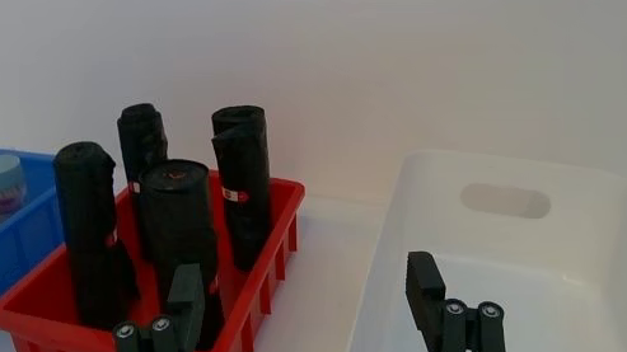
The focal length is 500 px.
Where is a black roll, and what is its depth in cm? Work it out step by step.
Location: (239, 126)
Edges: (223, 189), (268, 186)
Apparent size = sqrt((268 - 223)^2 + (189 - 186)^2) = 45 px
Actual size: about 4.2 cm
Depth = focal length * actual size / apparent size = 500 * 4.2 / 45 = 46.7 cm
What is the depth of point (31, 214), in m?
0.477
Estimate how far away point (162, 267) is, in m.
0.349
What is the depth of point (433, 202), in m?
0.487
